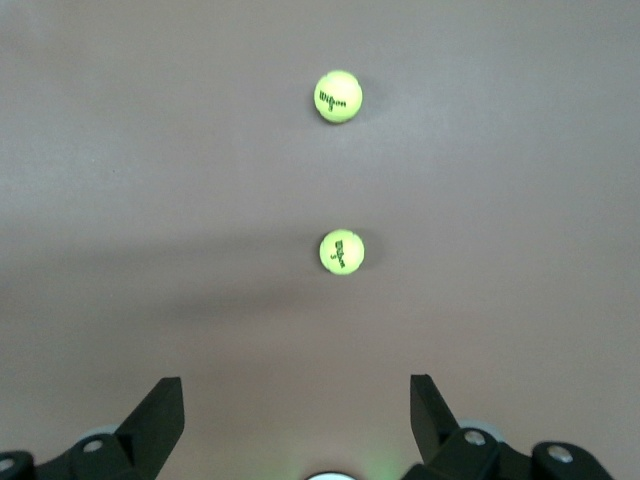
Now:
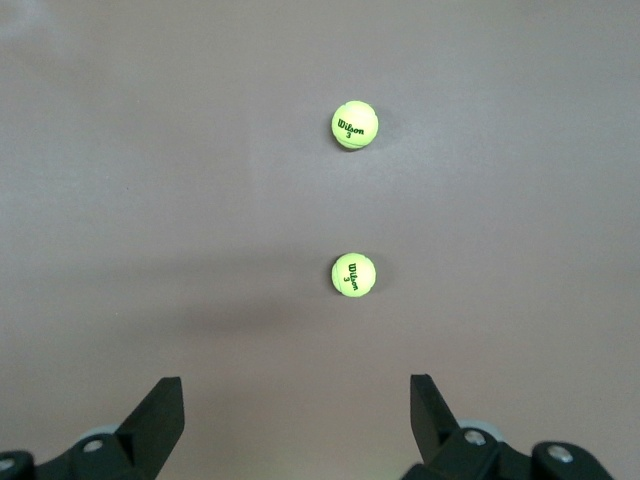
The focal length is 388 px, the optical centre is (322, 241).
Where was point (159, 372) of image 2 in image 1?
[156, 355]
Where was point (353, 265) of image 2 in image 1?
[340, 242]
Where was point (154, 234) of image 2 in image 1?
[142, 216]
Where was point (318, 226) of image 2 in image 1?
[305, 203]
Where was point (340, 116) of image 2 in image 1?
[321, 88]
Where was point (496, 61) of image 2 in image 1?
[488, 21]
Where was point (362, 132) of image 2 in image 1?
[344, 104]
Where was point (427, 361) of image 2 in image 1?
[421, 338]
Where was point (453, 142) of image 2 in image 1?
[443, 111]
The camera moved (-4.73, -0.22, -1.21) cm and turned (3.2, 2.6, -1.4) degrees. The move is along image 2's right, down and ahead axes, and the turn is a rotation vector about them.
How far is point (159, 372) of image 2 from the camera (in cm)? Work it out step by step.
In image 1: (156, 355)
Lens distortion: small
Without the rotation = (156, 355) rotated by (-3.2, -2.6, 1.4) degrees = (128, 377)
Shift in x = 128 − 159 = -31 px
Pixels from centre = 128 − 322 = -194 px
Depth = (focal length × move right − pixels from centre × move ahead) / shift = (388 × (-4.73) − (-194) × (-1.21)) / (-31) = (-1835.24 − 234.74) / (-31) = -2069.98 / (-31) = 66.8 cm
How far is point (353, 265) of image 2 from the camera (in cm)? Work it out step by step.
In image 1: (340, 242)
Lens distortion: small
Without the rotation = (340, 242) rotated by (-3.2, -2.6, 1.4) degrees = (322, 264)
Shift in x = 322 − 353 = -31 px
Pixels from centre = 322 − 322 = 0 px
Depth = (focal length × move right − pixels from centre × move ahead) / shift = (388 × (-4.73) − 0 × (-1.21)) / (-31) = (-1835.24 − 0) / (-31) = -1835.24 / (-31) = 59.2 cm
